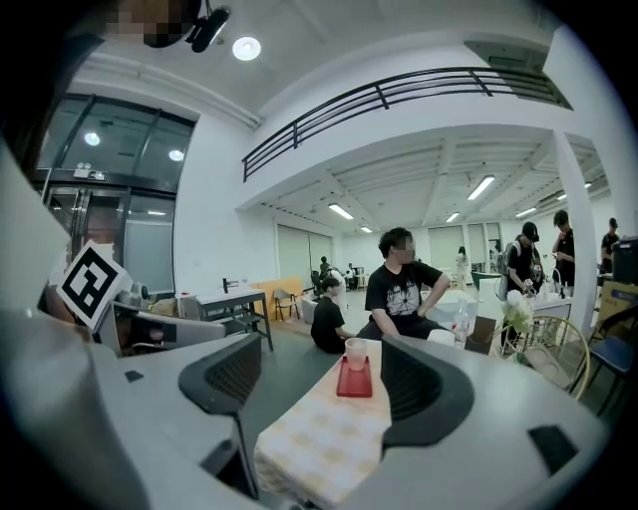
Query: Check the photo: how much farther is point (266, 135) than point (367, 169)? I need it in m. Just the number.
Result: 0.38
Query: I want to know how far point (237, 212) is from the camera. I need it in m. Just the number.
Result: 2.88
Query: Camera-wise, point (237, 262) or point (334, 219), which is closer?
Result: point (237, 262)
